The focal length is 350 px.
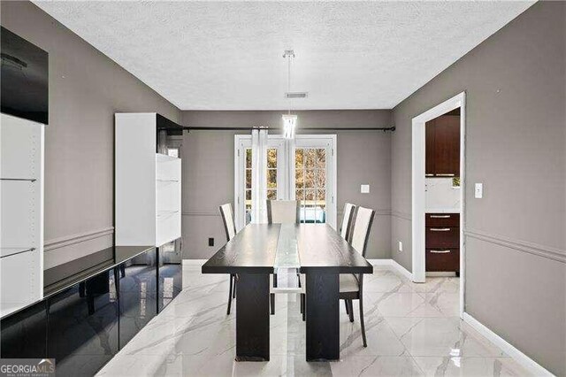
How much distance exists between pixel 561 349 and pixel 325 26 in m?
2.70

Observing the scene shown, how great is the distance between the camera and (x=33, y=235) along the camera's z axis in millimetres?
1893

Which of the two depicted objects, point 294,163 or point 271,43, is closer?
point 271,43

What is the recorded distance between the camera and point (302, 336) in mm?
2914

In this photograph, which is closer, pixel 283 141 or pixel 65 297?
pixel 65 297

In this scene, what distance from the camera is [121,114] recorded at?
345 centimetres

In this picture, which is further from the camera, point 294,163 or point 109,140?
point 294,163

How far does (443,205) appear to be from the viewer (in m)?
4.84

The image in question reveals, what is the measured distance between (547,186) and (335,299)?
1.58m

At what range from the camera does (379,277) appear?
487 cm

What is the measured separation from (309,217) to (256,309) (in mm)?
3351

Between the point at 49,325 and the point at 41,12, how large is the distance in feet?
6.93

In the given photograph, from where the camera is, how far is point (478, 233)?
3.04m

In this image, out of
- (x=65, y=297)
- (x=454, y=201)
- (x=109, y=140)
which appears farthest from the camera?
(x=454, y=201)

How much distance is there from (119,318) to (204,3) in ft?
7.83

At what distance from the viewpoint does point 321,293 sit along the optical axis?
2.45 meters

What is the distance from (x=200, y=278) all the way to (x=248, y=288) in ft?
8.42

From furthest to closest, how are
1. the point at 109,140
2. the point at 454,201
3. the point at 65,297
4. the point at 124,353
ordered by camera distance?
the point at 454,201 → the point at 109,140 → the point at 124,353 → the point at 65,297

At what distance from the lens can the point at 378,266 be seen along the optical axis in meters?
5.49

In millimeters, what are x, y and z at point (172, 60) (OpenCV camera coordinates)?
(-1085, -1249, 3395)

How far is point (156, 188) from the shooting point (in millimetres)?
3521

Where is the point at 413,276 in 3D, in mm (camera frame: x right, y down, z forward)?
(1726, 1164, 4594)

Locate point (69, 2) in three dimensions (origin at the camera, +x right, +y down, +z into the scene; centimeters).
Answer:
(-145, -127, 236)
